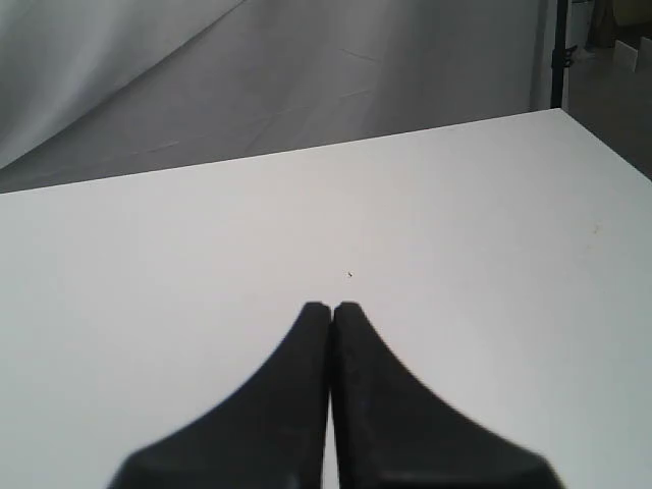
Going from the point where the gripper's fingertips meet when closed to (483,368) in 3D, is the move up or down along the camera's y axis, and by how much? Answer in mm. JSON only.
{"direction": "down", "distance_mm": 62}

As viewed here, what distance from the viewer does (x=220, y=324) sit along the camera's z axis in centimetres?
41.2

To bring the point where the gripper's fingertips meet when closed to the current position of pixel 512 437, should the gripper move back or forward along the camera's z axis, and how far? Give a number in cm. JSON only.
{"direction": "forward", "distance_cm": 17.2}

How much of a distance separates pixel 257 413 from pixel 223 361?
323mm

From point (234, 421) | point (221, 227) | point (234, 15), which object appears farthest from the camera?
point (234, 15)

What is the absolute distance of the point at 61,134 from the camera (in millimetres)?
1160

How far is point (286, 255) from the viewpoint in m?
0.480

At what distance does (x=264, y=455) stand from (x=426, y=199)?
1.609ft

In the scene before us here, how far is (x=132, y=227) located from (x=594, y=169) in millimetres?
504

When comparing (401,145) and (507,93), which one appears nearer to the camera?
(401,145)

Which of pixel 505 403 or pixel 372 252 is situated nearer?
pixel 505 403

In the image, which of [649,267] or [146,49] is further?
[146,49]

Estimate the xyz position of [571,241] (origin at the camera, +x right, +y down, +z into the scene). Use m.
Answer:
(0.211, 0.015, 0.435)

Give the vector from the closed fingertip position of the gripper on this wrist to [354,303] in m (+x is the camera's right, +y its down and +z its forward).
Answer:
(0.022, 0.030, 0.289)

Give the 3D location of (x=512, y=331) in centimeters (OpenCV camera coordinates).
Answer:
(13.4, 7.6, 36.0)

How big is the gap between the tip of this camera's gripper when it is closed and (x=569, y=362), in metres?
0.269

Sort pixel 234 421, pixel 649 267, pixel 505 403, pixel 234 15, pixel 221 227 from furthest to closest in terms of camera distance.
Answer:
pixel 234 15 → pixel 221 227 → pixel 649 267 → pixel 505 403 → pixel 234 421

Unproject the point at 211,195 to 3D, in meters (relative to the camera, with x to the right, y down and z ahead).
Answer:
(-0.138, -0.036, 0.611)

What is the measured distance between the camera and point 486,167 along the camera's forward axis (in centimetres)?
56.8

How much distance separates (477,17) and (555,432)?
3.243 feet

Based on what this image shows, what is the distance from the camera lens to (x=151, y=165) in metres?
1.223

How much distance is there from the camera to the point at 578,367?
0.327 m

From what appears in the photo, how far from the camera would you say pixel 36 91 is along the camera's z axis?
3.583ft

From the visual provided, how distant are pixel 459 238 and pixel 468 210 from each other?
0.166 ft

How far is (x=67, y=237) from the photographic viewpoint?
572mm

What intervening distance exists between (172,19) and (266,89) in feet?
0.777

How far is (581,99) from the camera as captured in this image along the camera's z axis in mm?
2778
